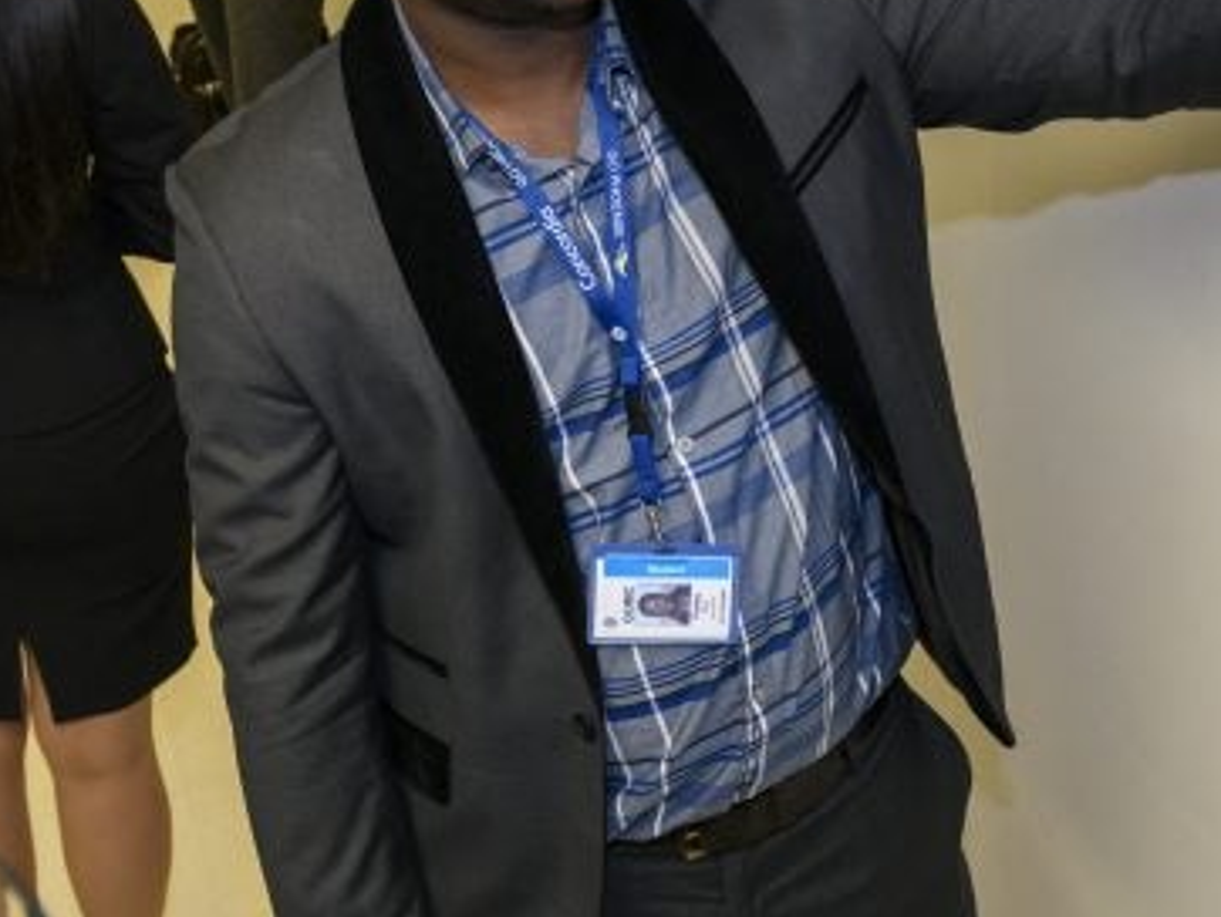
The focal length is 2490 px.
Operator: The blue lanyard seen at (602, 281): less than 3 feet from camera?
Robot: Nope
Operator: For this image, is the id badge on lanyard seen at (612, 298) less than 3.5 feet away from the camera?
Robot: Nope
Operator: Can you tell how far the point at (784, 497) is from the camera? A rough figure will do.
Robot: 6 feet
Operator: What's the z-distance of the point at (588, 72) from the camera? A rough figure will do.
Robot: 6 feet
Operator: Range to the point at (848, 58)? A rough figure will do.
Robot: 6 feet
Operator: how far away is the point at (588, 72) from the point at (784, 497)
A rough figure will do.
Robot: 1 foot
